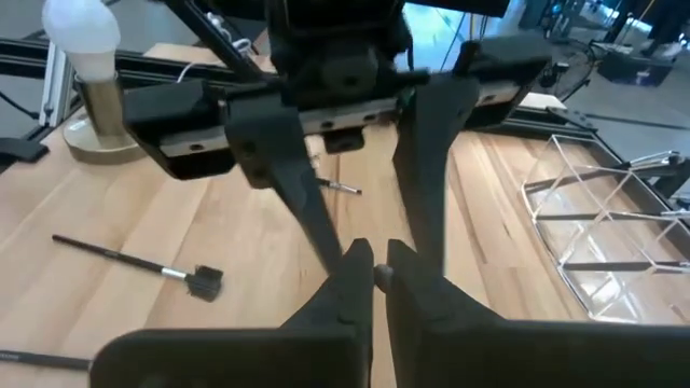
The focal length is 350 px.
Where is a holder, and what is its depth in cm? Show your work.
Location: (101, 144)
Edges: (80, 79), (111, 163)
Span in pixels = sqrt((111 - 80)**2 + (163 - 79)**2) = 90 px
Actual span ~ 8.5 cm
Depth = focal length * actual span / span in pixels = 350 * 8.5 / 90 = 33.1 cm
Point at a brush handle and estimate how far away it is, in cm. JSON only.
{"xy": [41, 360], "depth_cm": 22.3}
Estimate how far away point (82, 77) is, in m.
0.337
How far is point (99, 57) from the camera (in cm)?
32.5
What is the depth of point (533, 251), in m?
0.358
